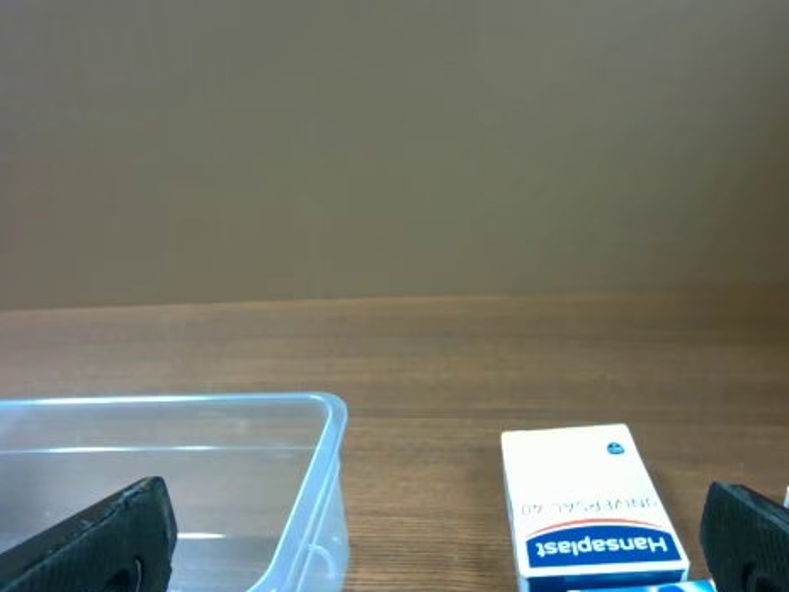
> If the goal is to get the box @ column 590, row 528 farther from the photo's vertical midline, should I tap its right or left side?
left
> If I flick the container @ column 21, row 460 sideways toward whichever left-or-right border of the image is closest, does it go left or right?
left
